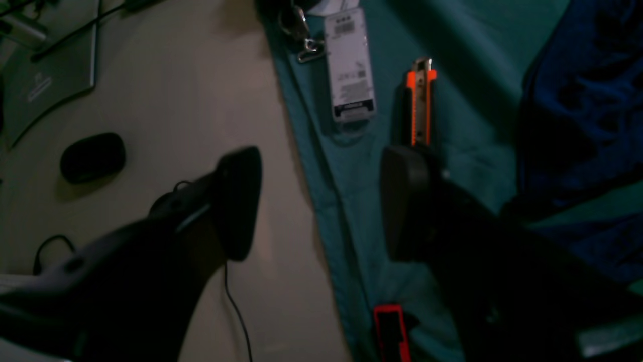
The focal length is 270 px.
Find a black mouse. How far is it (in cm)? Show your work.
Location: (92, 160)
Endpoints: (85, 138), (99, 178)
Apparent span = √((99 − 85)² + (178 − 138)²) = 42 px
Physical span ≈ 6.8 cm
Distance from the camera = focal length × physical span ÷ apparent span = 270 × 6.8 ÷ 42 = 43.7 cm
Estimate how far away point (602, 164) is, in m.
0.236
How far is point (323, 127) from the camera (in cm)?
32.5
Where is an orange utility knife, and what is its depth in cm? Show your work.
Location: (420, 124)
Endpoints: (404, 102), (432, 102)
Apparent span = 432 − 404 = 28 px
Physical span ≈ 2.9 cm
Distance from the camera = focal length × physical span ÷ apparent span = 270 × 2.9 ÷ 28 = 28.0 cm
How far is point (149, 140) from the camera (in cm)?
41.1
